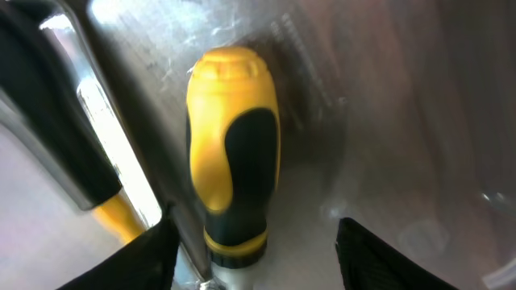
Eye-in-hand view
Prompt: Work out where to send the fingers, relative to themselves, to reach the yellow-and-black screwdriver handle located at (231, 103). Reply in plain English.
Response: Roughly 0.7 centimeters to the left, 5.1 centimeters up and 0.0 centimeters forward.

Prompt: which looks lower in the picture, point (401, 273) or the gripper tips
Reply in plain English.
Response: Point (401, 273) is lower in the picture.

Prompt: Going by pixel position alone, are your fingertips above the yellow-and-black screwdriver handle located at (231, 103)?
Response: No.

